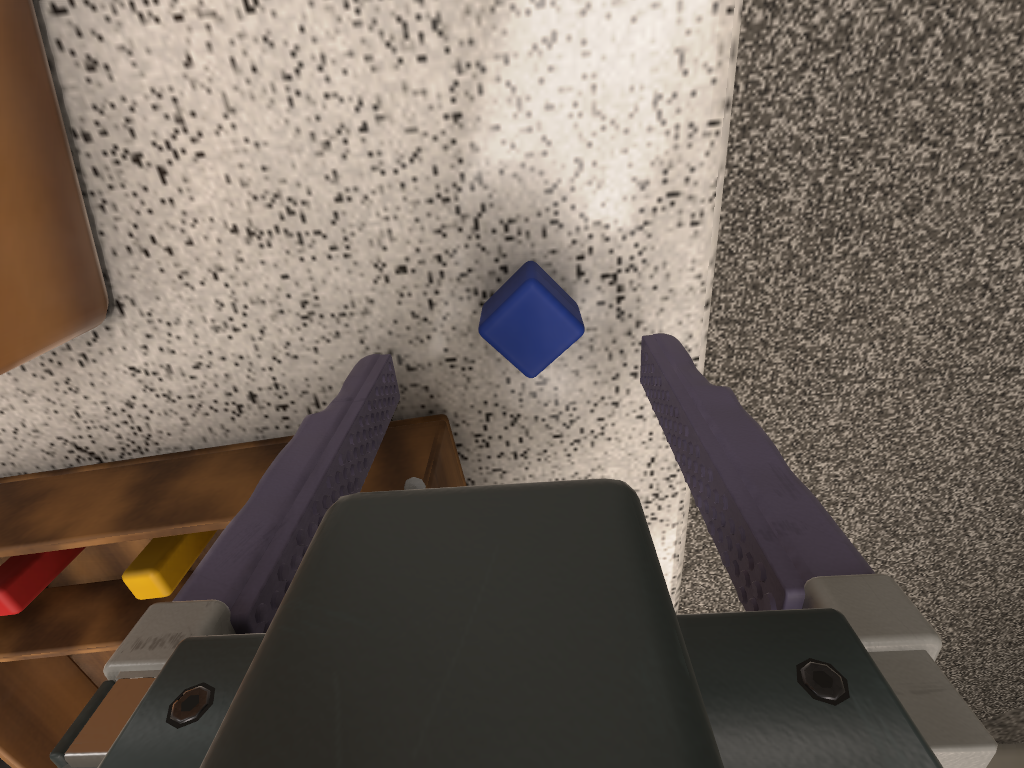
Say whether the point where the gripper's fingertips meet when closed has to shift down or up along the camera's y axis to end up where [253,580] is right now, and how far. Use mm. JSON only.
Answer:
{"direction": "down", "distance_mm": 38}

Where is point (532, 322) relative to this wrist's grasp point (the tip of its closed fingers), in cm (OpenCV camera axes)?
(0.5, -1.5, 0.3)

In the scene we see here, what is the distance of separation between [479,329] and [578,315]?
3.6cm

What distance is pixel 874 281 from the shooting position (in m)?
1.052

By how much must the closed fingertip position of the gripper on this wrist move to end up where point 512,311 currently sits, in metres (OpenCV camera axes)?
(-0.001, -0.019, 0.001)

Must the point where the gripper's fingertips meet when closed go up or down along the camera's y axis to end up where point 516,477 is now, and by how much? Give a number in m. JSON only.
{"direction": "down", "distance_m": 0.049}

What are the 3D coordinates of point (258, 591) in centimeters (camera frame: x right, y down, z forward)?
(-4.1, 3.4, 8.3)

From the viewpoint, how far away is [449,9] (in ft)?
0.506

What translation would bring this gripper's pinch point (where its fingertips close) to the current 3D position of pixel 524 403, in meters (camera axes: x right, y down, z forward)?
(0.004, 0.014, 0.051)

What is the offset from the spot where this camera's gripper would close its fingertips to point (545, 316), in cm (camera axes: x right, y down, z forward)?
(1.0, -1.7, 0.2)

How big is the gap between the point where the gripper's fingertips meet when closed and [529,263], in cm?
4.1

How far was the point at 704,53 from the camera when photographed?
0.521 feet

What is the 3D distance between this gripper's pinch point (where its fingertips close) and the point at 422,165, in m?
0.077

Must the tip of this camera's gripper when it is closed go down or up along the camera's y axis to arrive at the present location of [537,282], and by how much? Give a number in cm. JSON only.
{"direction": "up", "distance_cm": 2.8}

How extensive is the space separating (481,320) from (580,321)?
3.5 centimetres

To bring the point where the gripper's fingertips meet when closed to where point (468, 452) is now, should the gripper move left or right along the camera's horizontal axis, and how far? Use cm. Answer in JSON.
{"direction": "left", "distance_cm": 2.2}

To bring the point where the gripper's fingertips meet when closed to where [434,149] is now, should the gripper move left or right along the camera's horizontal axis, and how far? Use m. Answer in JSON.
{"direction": "left", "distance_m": 0.028}

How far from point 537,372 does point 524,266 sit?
39 mm

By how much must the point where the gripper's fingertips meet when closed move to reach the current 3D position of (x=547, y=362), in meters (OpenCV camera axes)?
(0.011, -0.002, 0.010)

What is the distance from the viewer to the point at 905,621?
0.066 m
